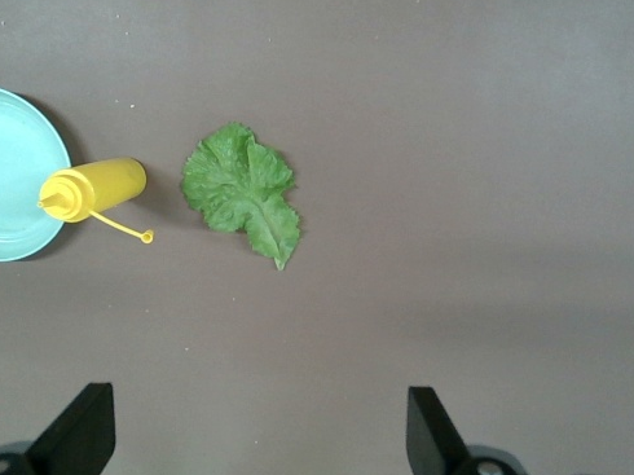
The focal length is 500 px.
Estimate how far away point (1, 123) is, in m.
0.561
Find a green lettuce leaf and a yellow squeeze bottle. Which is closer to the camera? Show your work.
Green lettuce leaf: at (236, 177), depth ~ 55.5 cm
Yellow squeeze bottle: at (78, 193), depth ~ 42.7 cm
Comparison: 42.7 < 55.5
Closer: yellow squeeze bottle
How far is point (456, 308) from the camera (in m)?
0.584
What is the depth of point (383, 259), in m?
0.576
